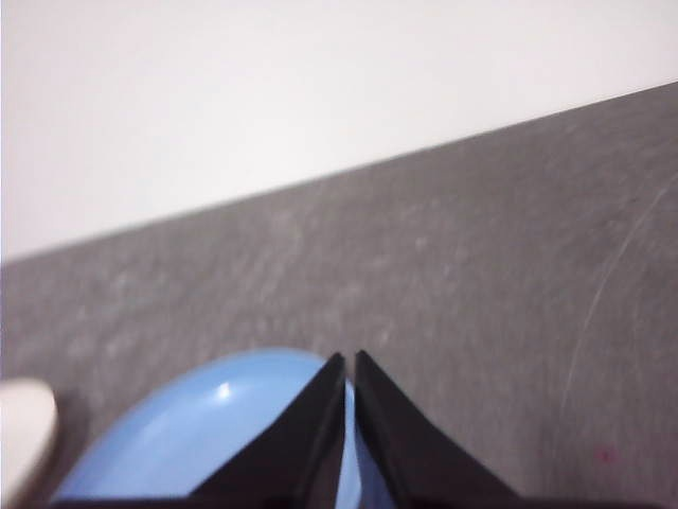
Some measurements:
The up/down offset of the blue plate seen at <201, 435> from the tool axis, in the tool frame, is 16.0 cm down.
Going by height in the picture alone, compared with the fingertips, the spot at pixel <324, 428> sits lower.
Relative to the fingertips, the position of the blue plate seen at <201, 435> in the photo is lower.
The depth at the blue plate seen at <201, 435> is 32.4 cm.
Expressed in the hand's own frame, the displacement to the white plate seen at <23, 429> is 26.4 cm left, 20.3 cm down and 20.7 cm forward.
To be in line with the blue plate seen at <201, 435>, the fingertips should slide 9.9 cm left.
